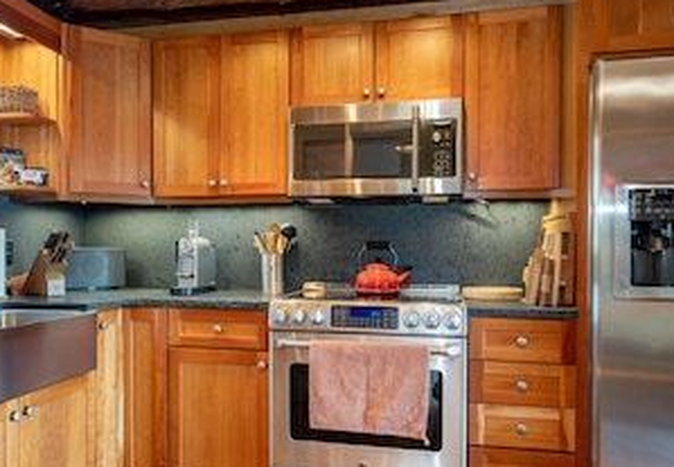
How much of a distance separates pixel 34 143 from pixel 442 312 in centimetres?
205

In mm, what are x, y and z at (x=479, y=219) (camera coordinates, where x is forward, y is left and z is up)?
(3337, -670, 59)

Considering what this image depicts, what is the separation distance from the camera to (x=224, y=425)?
283cm

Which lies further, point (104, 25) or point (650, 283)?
point (104, 25)

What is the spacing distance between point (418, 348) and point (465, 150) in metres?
0.97

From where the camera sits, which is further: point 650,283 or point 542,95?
point 542,95

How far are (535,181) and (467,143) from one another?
34 cm

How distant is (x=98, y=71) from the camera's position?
312 cm

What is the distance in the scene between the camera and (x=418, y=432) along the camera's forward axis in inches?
103

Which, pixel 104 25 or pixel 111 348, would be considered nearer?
pixel 111 348

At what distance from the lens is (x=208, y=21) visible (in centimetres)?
344

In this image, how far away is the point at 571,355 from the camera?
105 inches

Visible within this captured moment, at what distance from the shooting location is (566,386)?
267 centimetres

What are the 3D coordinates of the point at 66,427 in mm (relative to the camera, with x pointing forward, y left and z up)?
(2414, 1060, -758)

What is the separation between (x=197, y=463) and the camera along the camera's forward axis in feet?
9.33

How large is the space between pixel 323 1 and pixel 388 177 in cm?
103

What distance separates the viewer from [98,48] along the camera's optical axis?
10.2 ft

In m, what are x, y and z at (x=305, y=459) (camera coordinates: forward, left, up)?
(2.73, 0.15, -0.95)

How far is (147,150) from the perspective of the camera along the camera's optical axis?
10.8 feet

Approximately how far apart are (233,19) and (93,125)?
3.07ft

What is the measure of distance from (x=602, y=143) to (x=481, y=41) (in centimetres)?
81
